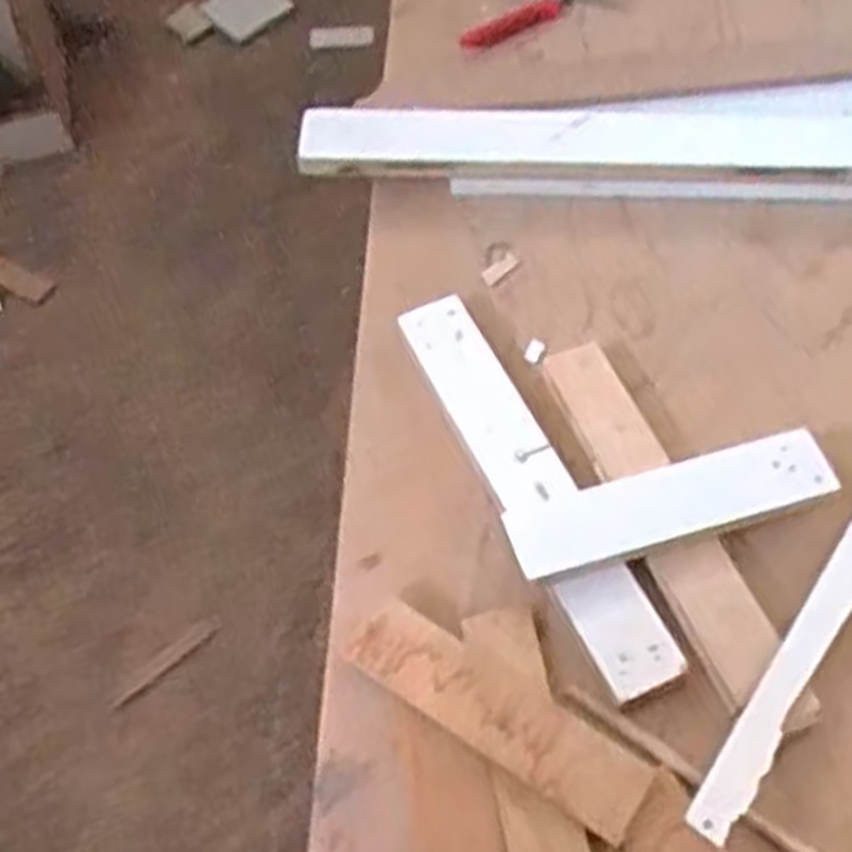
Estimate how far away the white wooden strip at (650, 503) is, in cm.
64.1
